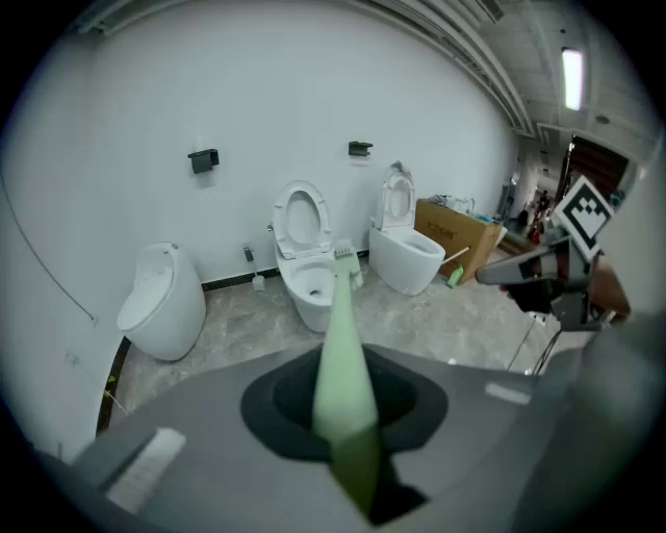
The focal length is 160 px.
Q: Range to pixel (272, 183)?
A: About 1.05 m.
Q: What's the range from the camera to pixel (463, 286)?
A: About 1.33 m.
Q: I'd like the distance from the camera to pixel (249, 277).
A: About 1.36 m.
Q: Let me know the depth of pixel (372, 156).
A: About 1.20 m.
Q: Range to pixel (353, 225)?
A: About 1.51 m.
